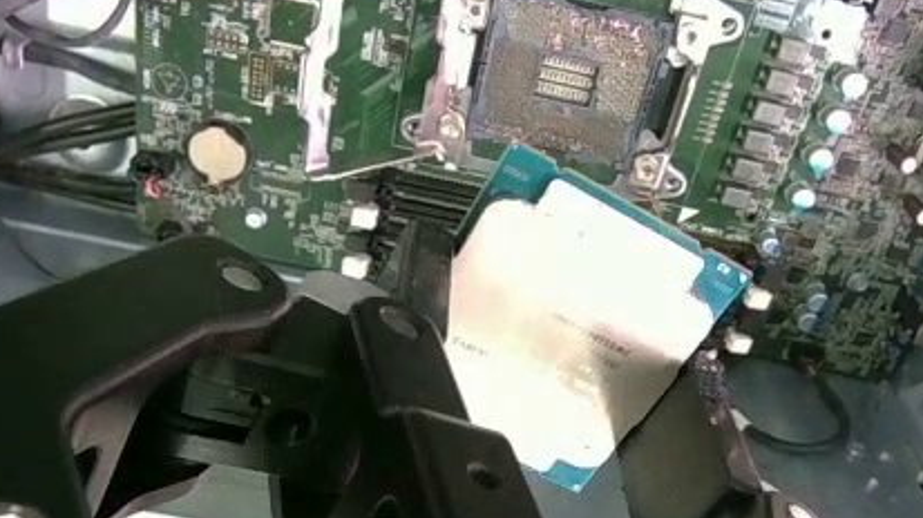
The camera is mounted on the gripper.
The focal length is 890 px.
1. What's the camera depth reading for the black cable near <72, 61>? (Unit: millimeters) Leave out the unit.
311
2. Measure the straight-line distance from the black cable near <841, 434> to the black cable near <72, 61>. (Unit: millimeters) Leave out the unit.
306
